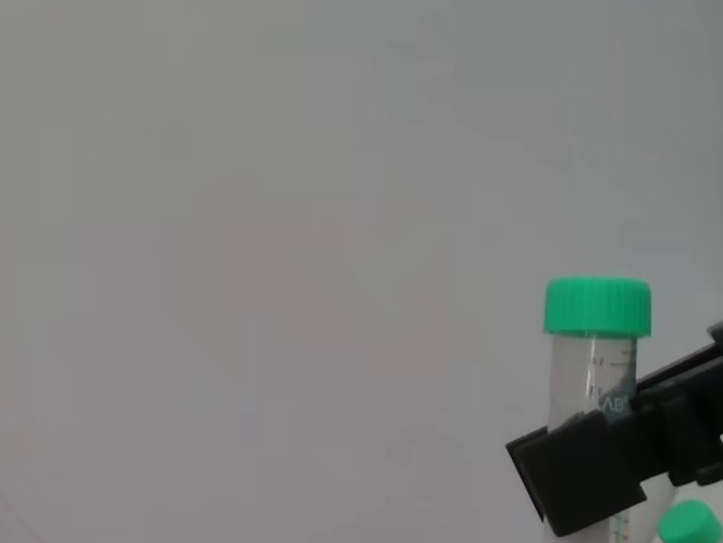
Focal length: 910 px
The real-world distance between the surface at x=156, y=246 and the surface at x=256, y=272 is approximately 5 cm.
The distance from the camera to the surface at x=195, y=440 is 40 cm.
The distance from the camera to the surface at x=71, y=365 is 38 cm.
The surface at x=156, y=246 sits 41 cm from the camera.
